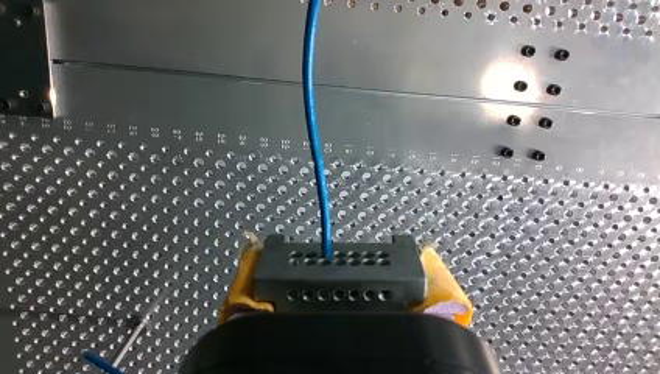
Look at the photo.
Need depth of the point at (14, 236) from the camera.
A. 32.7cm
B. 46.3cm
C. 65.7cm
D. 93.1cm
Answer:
B
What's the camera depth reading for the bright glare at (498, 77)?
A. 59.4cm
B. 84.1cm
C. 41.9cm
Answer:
C
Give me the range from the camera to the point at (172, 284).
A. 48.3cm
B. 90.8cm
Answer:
A
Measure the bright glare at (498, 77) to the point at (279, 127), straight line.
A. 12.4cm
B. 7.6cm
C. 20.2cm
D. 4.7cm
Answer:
C
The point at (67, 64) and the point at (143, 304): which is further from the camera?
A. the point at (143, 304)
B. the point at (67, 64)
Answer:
A
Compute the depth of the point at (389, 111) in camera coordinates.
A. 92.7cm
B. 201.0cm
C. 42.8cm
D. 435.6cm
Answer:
C
